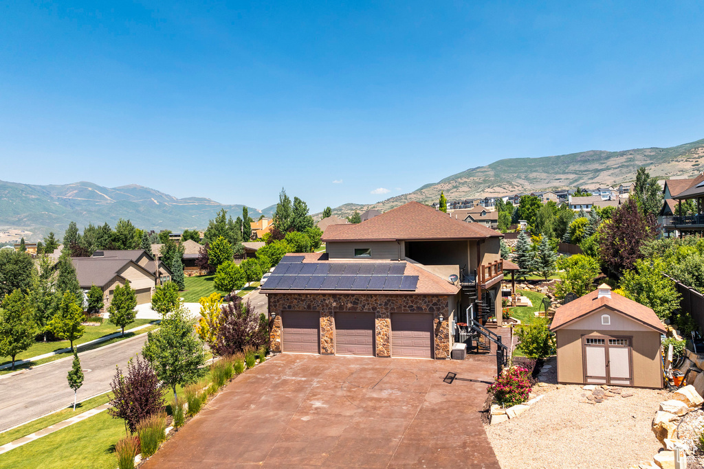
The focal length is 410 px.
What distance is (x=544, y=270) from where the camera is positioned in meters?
48.1

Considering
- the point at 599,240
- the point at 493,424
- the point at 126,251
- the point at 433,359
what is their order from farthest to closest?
the point at 126,251 → the point at 599,240 → the point at 433,359 → the point at 493,424

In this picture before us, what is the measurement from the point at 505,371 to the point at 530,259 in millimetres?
37077

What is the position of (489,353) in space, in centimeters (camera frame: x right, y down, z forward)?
(681, 594, 2041)

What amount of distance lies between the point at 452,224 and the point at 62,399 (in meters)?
22.5

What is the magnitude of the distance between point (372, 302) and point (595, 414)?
10.5 m

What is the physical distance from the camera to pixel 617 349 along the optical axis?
14.5 metres

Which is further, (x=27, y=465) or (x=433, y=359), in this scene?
(x=433, y=359)

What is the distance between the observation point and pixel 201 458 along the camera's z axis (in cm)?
1151

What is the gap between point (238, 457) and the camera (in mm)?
11406

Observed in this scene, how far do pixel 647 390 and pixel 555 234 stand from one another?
72052 millimetres

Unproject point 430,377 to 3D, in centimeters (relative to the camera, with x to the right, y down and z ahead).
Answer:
(330, 599, 1723)

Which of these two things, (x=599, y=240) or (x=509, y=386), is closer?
(x=509, y=386)

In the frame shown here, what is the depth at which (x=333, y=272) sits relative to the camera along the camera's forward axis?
2239cm

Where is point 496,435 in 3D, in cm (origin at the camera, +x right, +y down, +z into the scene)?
(409, 571, 1169)

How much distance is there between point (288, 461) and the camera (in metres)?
11.1

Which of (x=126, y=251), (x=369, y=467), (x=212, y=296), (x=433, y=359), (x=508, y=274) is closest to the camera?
(x=369, y=467)

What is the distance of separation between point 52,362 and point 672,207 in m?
60.8

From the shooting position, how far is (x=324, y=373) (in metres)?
18.2

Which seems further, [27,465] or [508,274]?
[508,274]

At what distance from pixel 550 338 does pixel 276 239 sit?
66296 mm

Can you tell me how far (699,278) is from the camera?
1842 cm

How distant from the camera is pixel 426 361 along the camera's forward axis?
19422mm
